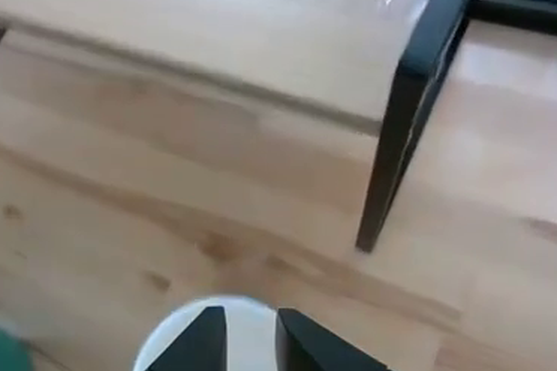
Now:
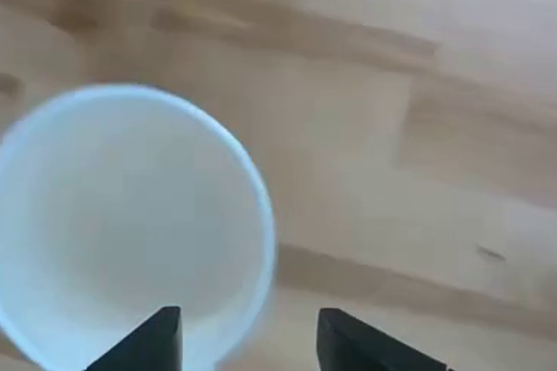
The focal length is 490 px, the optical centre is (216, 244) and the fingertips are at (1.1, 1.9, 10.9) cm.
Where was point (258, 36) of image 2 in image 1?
[331, 283]
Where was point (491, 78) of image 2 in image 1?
[504, 344]
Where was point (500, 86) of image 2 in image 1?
[511, 351]
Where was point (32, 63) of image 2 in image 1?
[181, 272]
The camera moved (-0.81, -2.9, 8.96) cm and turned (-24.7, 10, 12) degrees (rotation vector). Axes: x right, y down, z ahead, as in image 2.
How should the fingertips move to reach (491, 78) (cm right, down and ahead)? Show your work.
Same point in image 1: (504, 344)
Lens distortion: small
Without the rotation = (504, 344) rotated by (24.7, -10, -12) degrees = (397, 80)
Disparity in x = 397 - 491 = -94 px
Pixels from centre = 397 - 216 = 181 px
Depth = (focal length · move right - pixels from centre · move ahead) / disparity = (490 · (-0.81) - 181 · 8.96) / (-94) = (-396.9 - 1621.76) / (-94) = -2018.66 / (-94) = 21.5 cm
Right of the camera ≈ 12.2 cm
Down from the camera ≈ -7.4 cm
Offset = (right, down, depth) - fingertips = (12.2, -7.4, 21.5) - (1.1, 1.9, 10.9) = (11.1, -9.3, 10.6) cm
Between the fingers? no
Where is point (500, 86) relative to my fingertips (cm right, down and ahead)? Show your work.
Same point in image 1: (511, 351)
Lens distortion: small
Without the rotation = (511, 351) rotated by (24.7, -10, -12) degrees = (403, 85)
Disparity in x = 403 - 500 = -97 px
Pixels from centre = 403 - 216 = 187 px
Depth = (focal length · move right - pixels from centre · move ahead) / disparity = (490 · (-0.81) - 187 · 8.96) / (-97) = (-396.9 - 1675.52) / (-97) = -2072.42 / (-97) = 21.4 cm
Right of the camera ≈ 12.6 cm
Down from the camera ≈ -7.0 cm
Offset = (right, down, depth) - fingertips = (12.6, -7.0, 21.4) - (1.1, 1.9, 10.9) = (11.5, -8.9, 10.5) cm
Between the fingers? no
